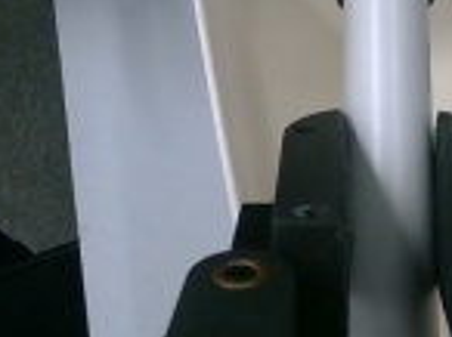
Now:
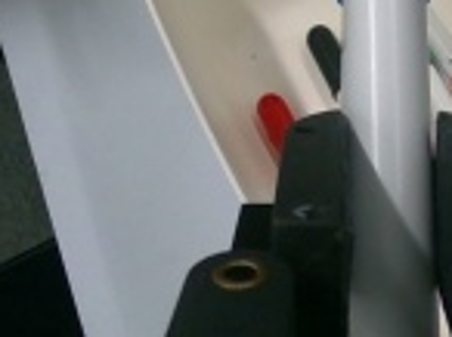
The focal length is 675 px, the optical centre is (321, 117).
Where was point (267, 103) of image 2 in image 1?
hidden
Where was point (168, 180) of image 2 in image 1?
hidden
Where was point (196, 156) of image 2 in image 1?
hidden
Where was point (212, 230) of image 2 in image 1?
out of view
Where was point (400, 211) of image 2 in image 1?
moved
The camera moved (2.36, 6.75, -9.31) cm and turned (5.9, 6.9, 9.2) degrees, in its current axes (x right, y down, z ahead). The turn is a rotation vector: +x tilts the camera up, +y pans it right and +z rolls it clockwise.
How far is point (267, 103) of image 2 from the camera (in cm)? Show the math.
Same point in image 1: hidden, so can't triangulate
Depth by eye ~ 35.2 cm
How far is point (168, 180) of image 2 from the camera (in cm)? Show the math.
Same point in image 1: hidden, so can't triangulate
Depth by eye ~ 36.7 cm
